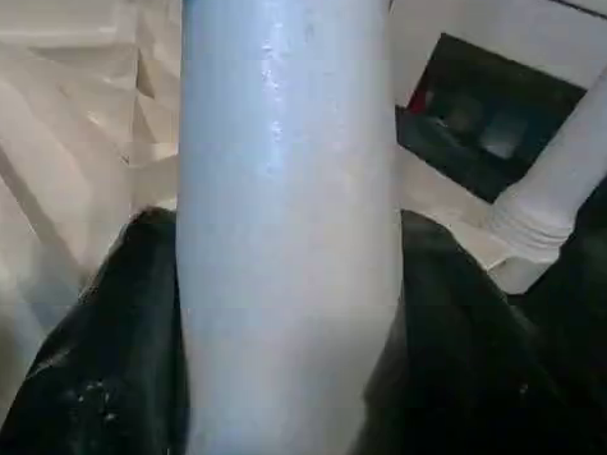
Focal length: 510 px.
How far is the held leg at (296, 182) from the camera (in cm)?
8.8
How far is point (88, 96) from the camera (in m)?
0.41
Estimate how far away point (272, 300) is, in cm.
7.9
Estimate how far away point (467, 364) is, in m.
0.07
